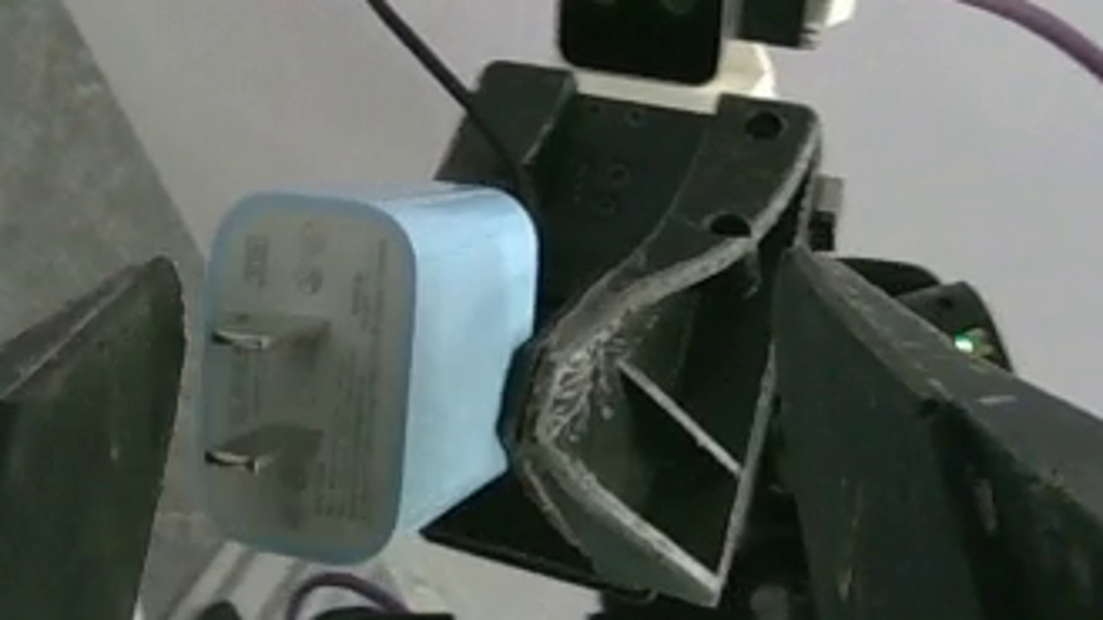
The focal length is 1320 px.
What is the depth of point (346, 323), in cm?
15.2
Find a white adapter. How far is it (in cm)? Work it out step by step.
Position in the image: (363, 313)
Opposite edges: (356, 560), (374, 192)
Span in the image = sqrt((374 - 356)**2 + (560 - 192)**2) = 368 px
True span ~ 4.3 cm
Distance from the camera = focal length * true span / span in the image = 1320 * 4.3 / 368 = 15.4 cm
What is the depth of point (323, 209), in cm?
15.4
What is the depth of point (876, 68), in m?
0.707
